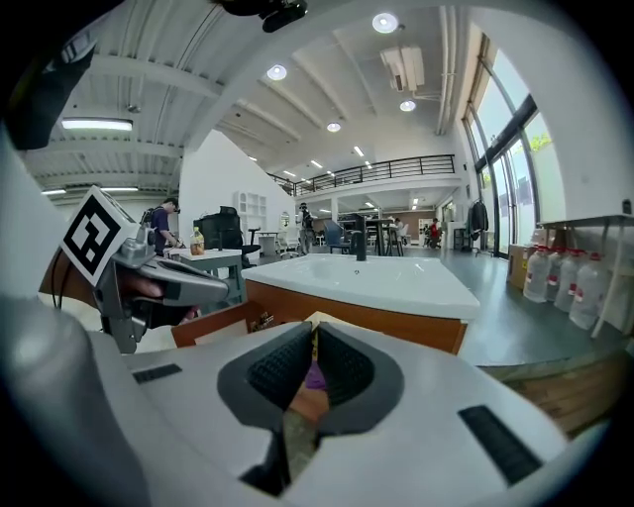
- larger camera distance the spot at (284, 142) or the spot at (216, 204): spot at (284, 142)
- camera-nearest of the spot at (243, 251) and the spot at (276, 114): spot at (243, 251)
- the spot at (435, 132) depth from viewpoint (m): 4.00
